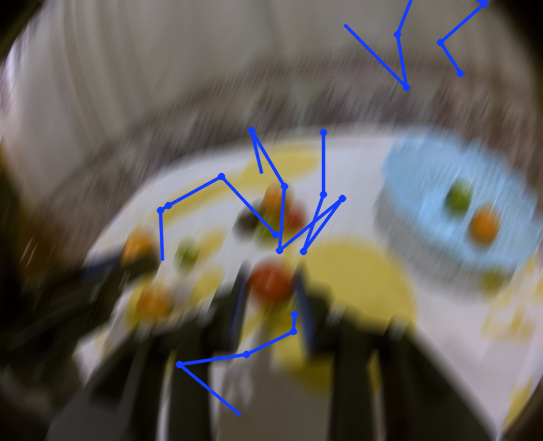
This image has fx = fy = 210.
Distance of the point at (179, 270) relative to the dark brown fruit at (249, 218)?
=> roughly 11.4 centimeters
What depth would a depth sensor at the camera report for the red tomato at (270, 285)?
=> roughly 11.2 centimeters
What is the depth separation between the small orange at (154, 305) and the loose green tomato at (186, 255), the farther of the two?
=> roughly 5.3 centimeters
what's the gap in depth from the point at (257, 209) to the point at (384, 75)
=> roughly 7.1 centimeters
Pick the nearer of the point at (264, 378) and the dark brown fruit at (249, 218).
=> the point at (264, 378)
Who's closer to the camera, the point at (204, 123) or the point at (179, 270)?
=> the point at (179, 270)
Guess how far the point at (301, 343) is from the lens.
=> roughly 15.0 centimeters
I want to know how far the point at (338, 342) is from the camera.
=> roughly 6.3 centimeters
